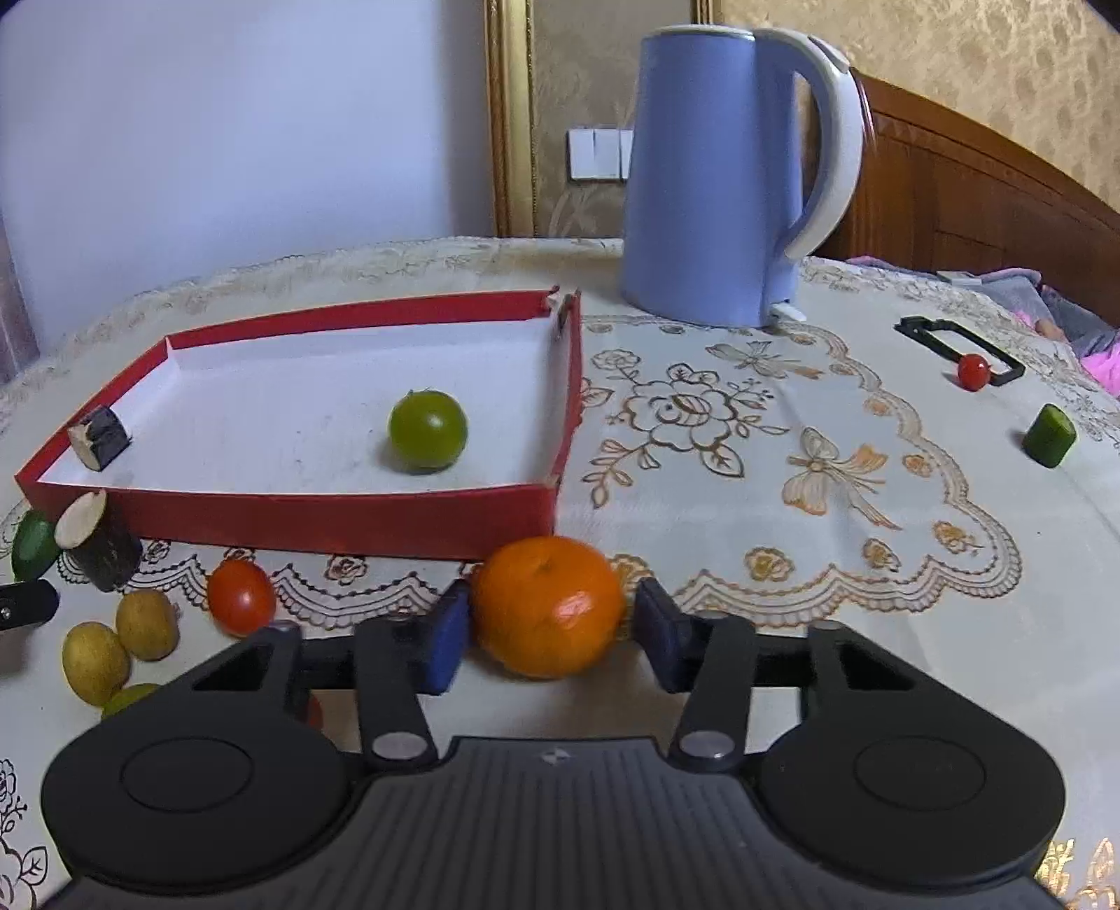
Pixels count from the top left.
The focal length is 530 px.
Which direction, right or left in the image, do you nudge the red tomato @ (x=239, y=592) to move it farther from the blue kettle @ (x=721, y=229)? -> left
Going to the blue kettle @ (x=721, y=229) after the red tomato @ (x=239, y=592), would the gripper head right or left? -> right
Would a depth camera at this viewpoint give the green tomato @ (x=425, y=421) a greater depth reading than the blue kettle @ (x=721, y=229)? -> no
